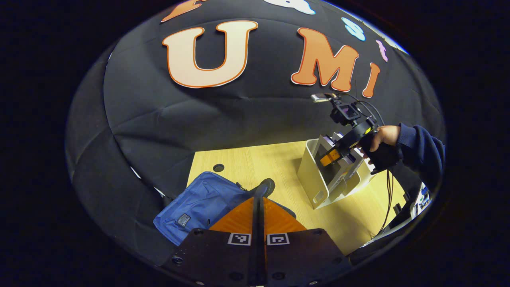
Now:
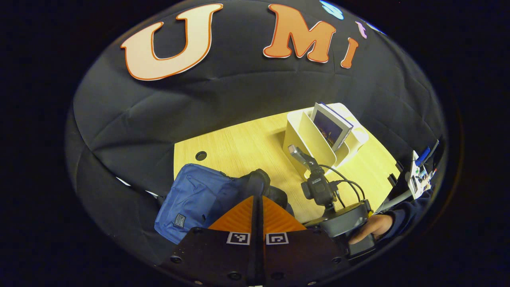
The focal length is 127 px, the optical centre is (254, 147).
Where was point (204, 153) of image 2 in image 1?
[222, 166]
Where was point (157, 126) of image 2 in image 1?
[183, 131]
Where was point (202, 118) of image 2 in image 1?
[227, 133]
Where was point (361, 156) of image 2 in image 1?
[371, 187]
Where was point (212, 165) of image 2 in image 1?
[228, 177]
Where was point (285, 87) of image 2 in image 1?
[308, 114]
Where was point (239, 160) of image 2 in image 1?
[254, 178]
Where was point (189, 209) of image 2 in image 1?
[196, 211]
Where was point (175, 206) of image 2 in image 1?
[183, 206]
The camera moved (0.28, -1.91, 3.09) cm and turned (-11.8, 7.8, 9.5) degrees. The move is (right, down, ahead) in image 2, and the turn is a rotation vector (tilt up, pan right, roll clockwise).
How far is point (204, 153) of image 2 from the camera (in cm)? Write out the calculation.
Match in image 1: (222, 166)
Lens distortion: small
Without the rotation = (222, 166) rotated by (11.8, -7.8, -9.5) degrees = (205, 147)
Disparity in y = 147 - 153 = -6 px, too small to triangulate
Depth by eye ≈ 56.8 cm
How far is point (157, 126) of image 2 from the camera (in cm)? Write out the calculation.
Match in image 1: (183, 131)
Lens distortion: too large to triangulate
Depth by eye ≈ 43.1 cm
